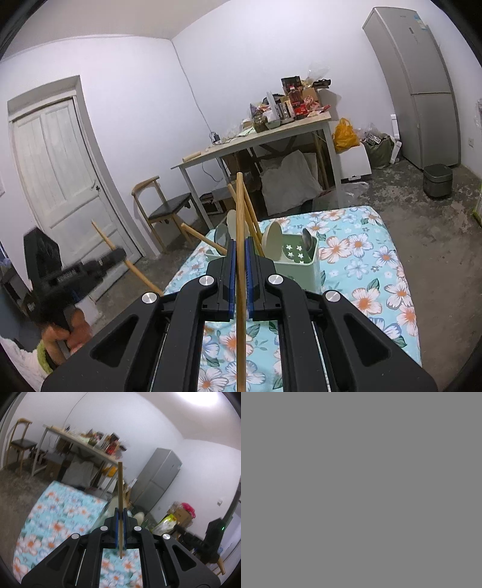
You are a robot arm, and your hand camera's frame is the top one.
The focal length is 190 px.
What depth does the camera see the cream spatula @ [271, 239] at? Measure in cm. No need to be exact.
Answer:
approx. 24 centimeters
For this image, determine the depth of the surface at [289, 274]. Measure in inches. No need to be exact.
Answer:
approx. 9 inches
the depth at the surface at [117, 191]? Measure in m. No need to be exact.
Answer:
approx. 1.43 meters
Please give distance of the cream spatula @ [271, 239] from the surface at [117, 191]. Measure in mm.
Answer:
approx. 1658 millimeters
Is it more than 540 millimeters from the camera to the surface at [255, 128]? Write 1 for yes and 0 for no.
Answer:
1
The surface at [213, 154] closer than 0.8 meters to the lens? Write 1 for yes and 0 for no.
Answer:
0
